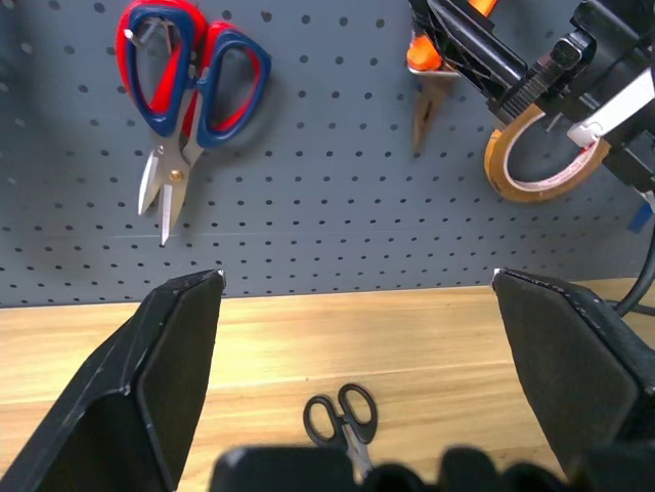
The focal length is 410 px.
Of the point at <599, 305> and the point at <537, 267>, which one is farther from the camera?
Answer:
It's the point at <537, 267>.
distance from camera to the point at <482, 416>, in m?
Answer:
Looks like 0.361m.
how far apart the point at <363, 17> and the point at <83, 228>
Answer in m.
Answer:
0.281m
How far off is the point at <363, 17> from whoever took this picture, in m?
Answer:
Maybe 0.252m.
